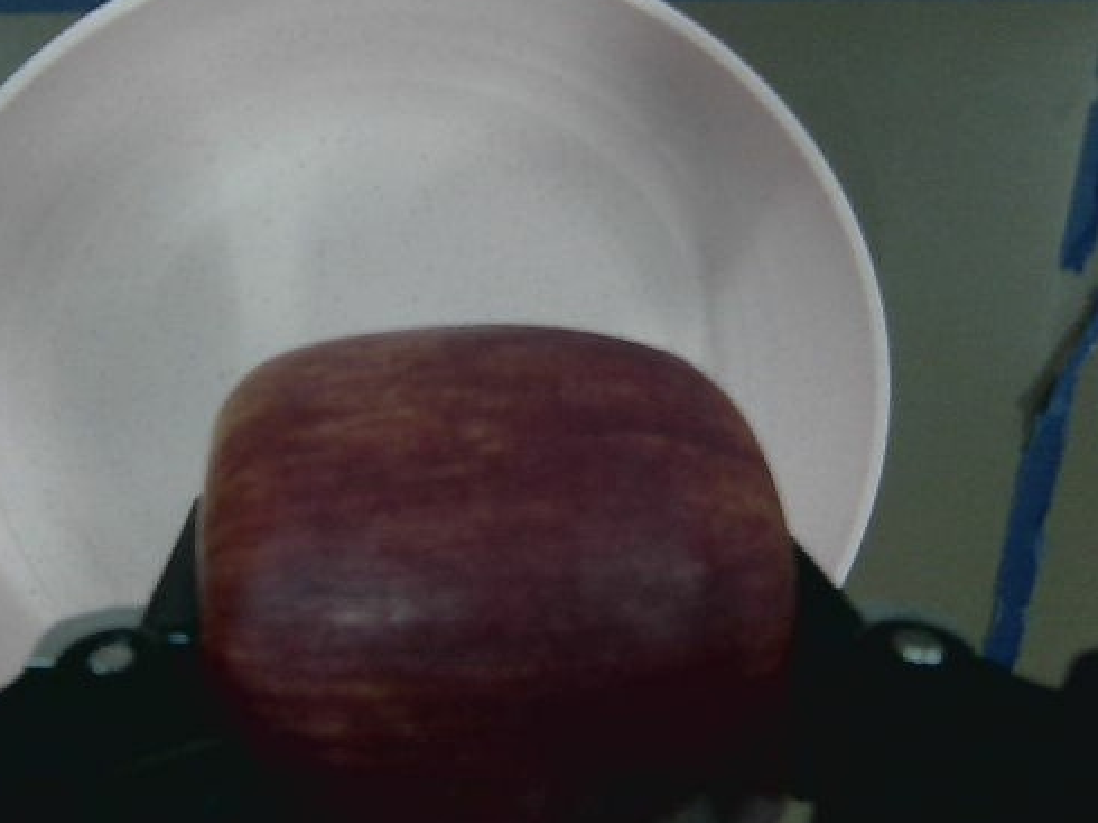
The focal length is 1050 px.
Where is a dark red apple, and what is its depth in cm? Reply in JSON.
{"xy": [496, 550], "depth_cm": 11.0}
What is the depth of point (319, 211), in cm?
21.4
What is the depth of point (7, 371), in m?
0.217
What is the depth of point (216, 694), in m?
0.109
